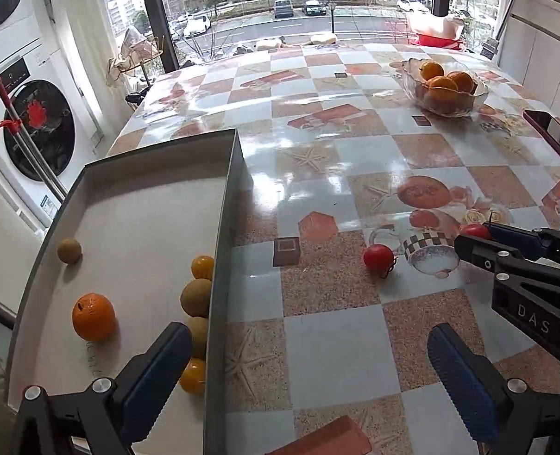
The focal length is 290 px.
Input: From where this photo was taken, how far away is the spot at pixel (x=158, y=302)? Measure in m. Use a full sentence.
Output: In camera coordinates, the spot at pixel (x=158, y=302) has a depth of 0.200 meters.
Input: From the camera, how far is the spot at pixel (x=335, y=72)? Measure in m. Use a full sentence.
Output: The estimated depth of the spot at pixel (x=335, y=72) from the camera is 0.426 meters.
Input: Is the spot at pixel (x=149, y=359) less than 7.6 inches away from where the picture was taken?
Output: Yes.
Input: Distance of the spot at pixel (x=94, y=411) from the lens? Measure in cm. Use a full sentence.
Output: The z-distance from the camera to the spot at pixel (x=94, y=411) is 5.2 centimeters.
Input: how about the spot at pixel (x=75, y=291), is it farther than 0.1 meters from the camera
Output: Yes.
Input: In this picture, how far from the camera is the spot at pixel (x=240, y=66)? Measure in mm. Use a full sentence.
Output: The spot at pixel (x=240, y=66) appears at a camera distance of 504 millimeters.
